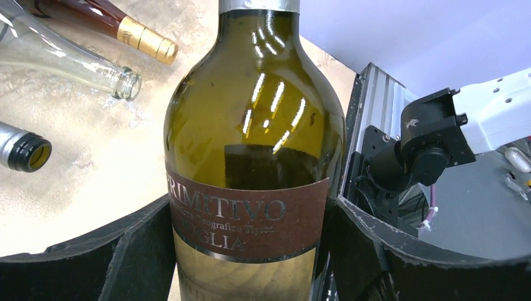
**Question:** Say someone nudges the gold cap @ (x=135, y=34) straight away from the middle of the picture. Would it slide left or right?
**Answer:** left

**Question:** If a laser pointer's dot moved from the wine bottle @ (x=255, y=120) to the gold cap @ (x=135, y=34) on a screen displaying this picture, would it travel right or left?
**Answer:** left

